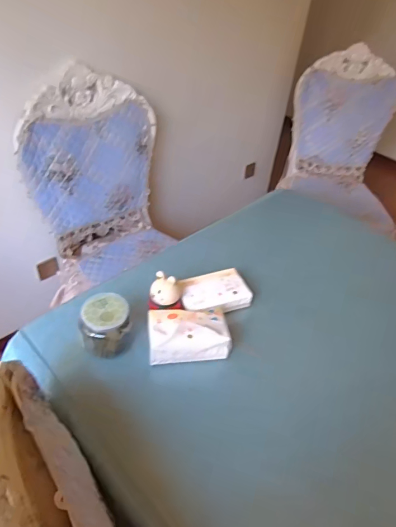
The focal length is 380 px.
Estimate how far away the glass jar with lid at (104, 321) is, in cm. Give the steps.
Endpoints: (105, 292), (105, 357)
Physical span ≈ 13.0 cm
Span in the image = 357 - 292 = 65 px
Depth = focal length · physical span / span in the image = 380 · 13.0 / 65 = 76.0 cm
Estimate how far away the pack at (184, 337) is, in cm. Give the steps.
Endpoints: (148, 338), (229, 333)
Physical span ≈ 16.5 cm
Span in the image = √((229 - 148)² + (338 - 333)²) = 81 px
Depth = focal length · physical span / span in the image = 380 · 16.5 / 81 = 77.4 cm
